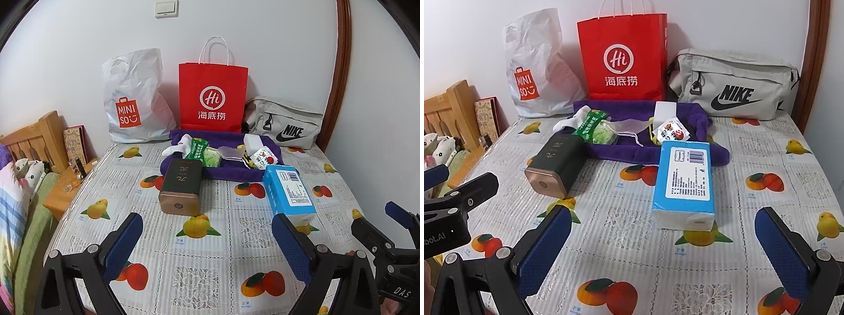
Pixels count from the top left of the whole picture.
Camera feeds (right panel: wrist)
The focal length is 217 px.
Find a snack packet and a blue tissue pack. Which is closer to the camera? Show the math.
Snack packet: pixel (671, 131), depth: about 45.5 cm
Blue tissue pack: pixel (687, 180), depth: about 32.5 cm
Compare the depths: 32.5 < 45.5
Closer to the camera: blue tissue pack
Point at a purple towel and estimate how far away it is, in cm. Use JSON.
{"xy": [623, 154], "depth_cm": 43.4}
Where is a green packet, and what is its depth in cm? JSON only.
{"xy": [588, 125], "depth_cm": 48.3}
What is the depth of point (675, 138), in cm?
45.0
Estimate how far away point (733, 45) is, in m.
0.61
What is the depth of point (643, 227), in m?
0.32
